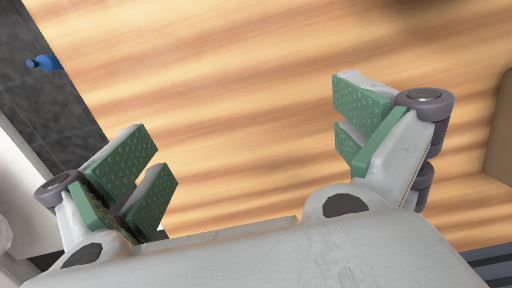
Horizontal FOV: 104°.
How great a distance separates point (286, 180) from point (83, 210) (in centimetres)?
24.8

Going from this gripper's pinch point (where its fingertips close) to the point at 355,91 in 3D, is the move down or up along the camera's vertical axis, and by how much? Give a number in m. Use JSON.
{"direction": "up", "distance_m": 0.018}

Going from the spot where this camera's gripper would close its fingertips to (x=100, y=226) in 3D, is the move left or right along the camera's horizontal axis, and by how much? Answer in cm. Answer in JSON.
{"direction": "left", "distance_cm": 3.7}

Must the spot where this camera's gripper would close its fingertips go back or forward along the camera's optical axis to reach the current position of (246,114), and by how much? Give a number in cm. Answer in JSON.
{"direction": "forward", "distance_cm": 11.8}

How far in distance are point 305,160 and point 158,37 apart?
225mm

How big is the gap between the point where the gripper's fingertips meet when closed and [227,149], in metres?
0.140

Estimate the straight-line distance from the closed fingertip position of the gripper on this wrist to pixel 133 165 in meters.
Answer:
0.064

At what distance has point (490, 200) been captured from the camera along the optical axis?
31.4 cm

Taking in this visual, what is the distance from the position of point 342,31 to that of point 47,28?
303 millimetres

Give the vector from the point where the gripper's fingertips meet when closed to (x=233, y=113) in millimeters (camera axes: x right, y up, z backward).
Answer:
(-20, 32, -117)

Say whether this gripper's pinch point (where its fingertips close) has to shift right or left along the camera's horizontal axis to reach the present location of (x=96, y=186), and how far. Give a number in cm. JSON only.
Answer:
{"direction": "left", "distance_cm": 6.1}

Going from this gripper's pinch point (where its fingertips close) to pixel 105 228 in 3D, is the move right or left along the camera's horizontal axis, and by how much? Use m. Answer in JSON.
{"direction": "left", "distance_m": 0.037}

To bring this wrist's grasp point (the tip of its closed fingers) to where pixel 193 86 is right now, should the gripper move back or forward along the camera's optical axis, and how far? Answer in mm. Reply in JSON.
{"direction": "forward", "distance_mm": 103}

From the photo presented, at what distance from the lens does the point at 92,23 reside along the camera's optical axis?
8.04 inches

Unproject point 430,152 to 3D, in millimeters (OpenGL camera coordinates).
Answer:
(60, -3, -69)

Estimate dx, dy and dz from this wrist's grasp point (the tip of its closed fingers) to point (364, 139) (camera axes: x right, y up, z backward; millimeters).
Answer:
(63, -3, 26)

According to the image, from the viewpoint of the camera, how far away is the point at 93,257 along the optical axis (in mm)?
43

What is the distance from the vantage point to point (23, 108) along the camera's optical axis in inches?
40.19

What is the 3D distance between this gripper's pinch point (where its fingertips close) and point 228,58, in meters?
0.130

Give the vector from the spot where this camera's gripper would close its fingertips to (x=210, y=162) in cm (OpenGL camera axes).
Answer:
(-5.4, -3.0, -14.3)
